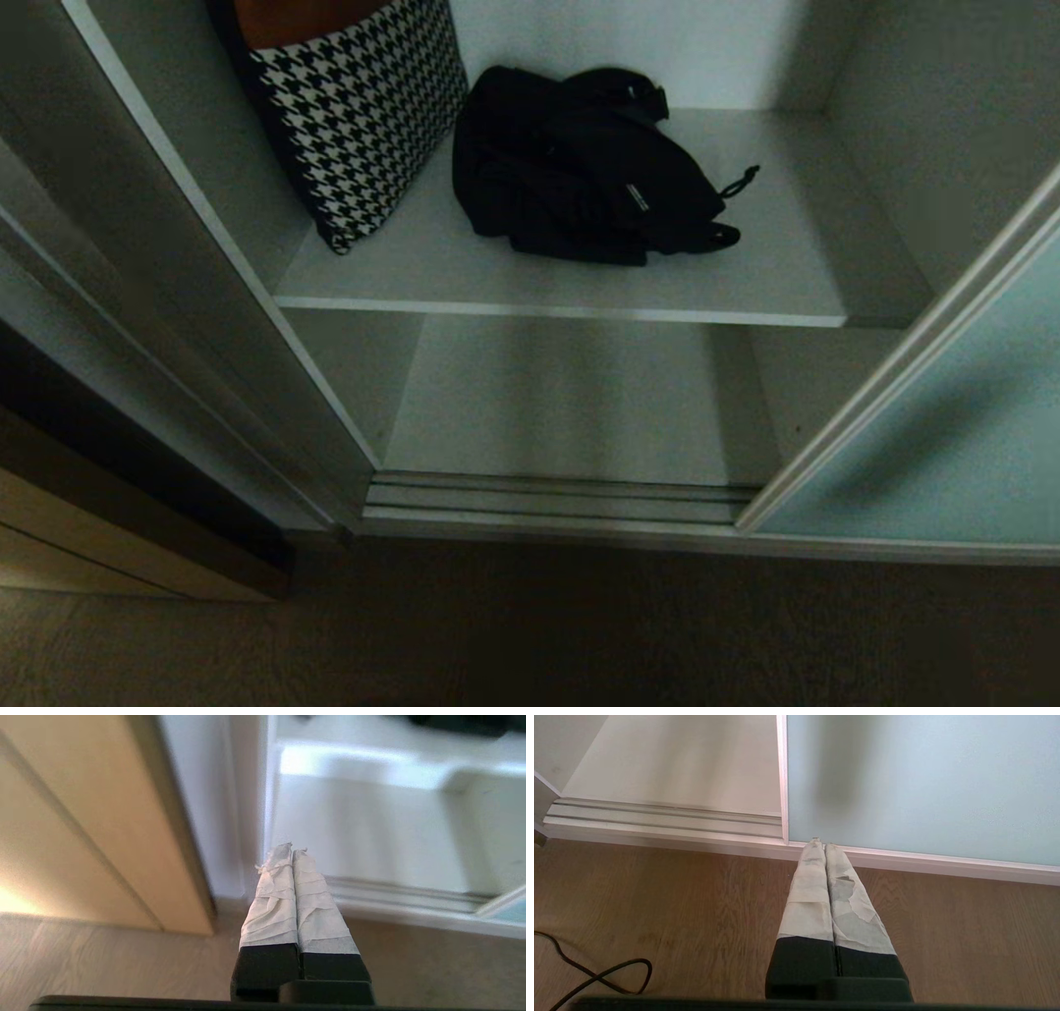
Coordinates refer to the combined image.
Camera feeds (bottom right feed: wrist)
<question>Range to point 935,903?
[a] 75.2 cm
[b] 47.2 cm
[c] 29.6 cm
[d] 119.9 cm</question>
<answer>a</answer>
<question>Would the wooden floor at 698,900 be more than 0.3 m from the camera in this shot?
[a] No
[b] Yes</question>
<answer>b</answer>
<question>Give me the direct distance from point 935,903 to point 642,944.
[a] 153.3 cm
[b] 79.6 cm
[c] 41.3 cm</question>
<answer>b</answer>
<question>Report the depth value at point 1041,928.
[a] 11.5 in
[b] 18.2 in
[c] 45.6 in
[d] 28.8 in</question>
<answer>d</answer>
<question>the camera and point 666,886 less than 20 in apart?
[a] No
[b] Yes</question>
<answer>a</answer>
